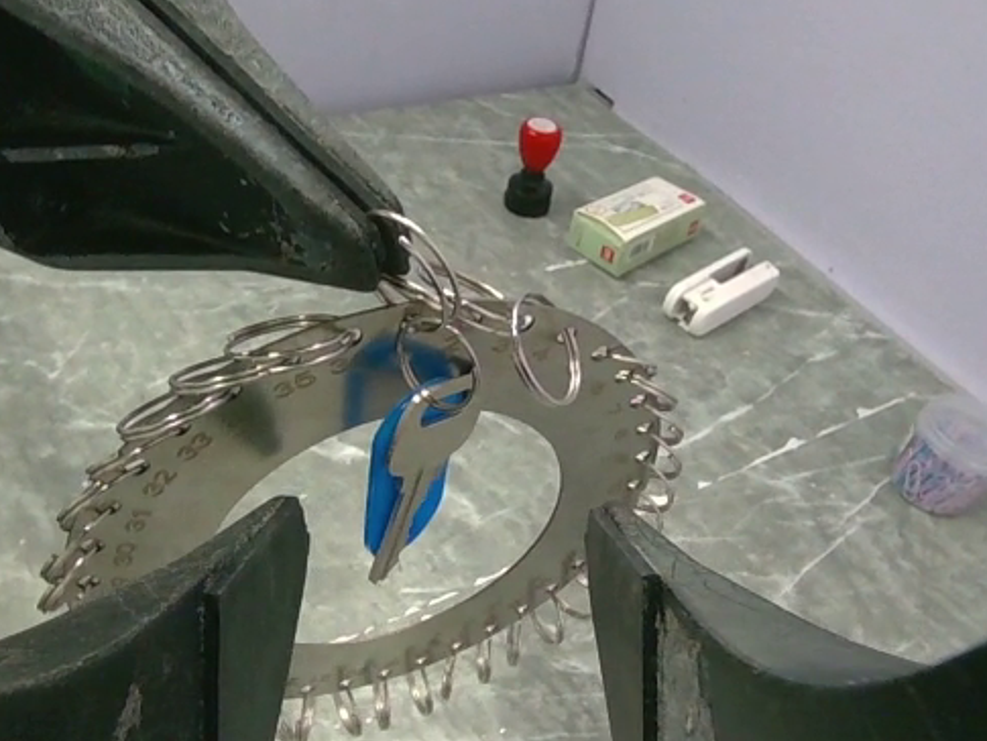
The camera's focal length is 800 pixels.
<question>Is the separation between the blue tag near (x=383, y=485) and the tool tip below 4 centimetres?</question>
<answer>yes</answer>
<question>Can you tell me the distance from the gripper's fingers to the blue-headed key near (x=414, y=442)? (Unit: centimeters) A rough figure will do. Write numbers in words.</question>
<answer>two centimetres</answer>
